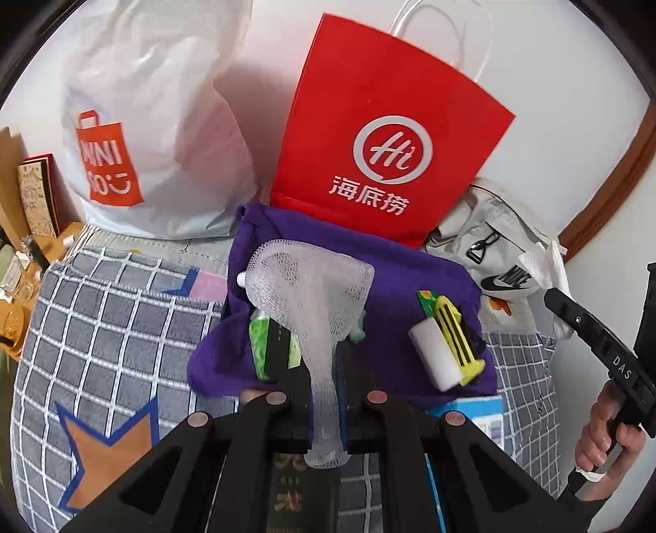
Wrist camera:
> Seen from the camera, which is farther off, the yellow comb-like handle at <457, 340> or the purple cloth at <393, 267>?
purple cloth
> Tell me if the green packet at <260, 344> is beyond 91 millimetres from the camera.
Yes
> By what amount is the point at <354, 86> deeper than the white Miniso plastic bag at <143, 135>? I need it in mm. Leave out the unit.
51
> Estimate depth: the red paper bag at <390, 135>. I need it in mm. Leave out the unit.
217
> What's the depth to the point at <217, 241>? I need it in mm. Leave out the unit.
289
